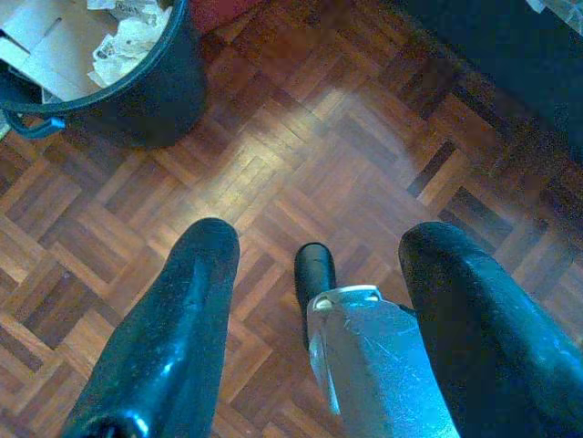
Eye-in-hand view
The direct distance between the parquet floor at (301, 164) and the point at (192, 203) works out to 204 mm.
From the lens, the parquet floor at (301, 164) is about 660 mm away.
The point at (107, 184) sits 657 mm from the camera.
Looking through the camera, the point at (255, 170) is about 658 mm away.
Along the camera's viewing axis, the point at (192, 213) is 653 mm out.
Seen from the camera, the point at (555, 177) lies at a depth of 670 mm.
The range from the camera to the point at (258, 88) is 667 mm.
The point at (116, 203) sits 654 mm from the camera.
